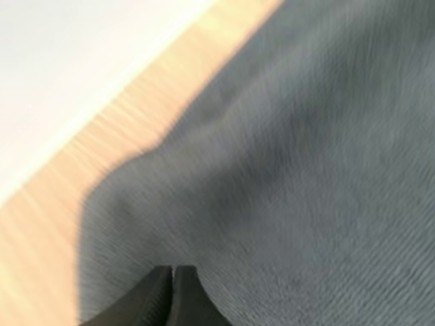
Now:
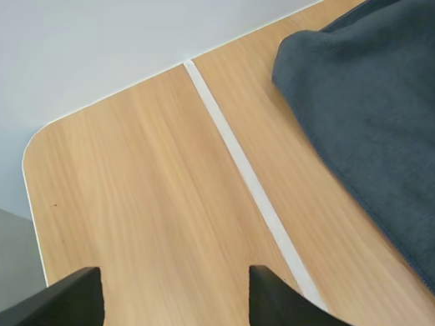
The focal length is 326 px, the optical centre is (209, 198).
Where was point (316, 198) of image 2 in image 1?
out of view
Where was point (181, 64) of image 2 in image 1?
out of view
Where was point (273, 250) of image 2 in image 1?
out of view
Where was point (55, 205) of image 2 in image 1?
out of view
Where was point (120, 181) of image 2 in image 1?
out of view
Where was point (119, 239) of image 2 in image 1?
out of view
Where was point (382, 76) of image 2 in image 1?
[320, 189]
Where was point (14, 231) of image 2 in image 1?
out of view
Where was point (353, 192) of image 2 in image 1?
out of view
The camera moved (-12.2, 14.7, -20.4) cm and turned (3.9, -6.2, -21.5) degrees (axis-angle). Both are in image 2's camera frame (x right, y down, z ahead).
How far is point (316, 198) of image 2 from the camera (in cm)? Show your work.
In image 1: out of view, so can't triangulate
Depth by eye ≈ 29.7 cm
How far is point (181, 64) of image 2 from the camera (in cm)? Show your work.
In image 1: out of view, so can't triangulate
Depth by eye ≈ 37.0 cm
